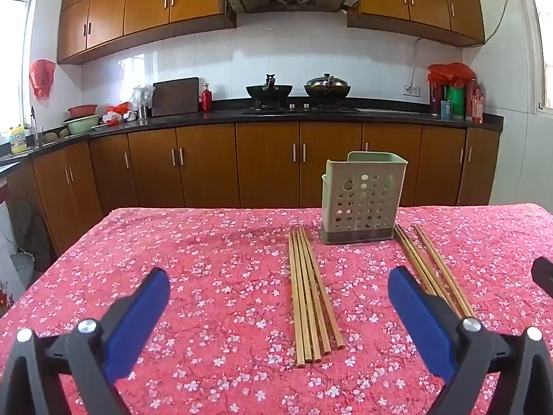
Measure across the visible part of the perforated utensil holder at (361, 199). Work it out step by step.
True span ~ 15.7 cm
Edge pixels: (362, 242), (365, 151)
Span in pixels = sqrt((365 - 362)**2 + (242 - 151)**2) = 91 px
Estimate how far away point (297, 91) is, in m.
1.966
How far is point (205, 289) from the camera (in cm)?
32.6
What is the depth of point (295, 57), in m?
1.867
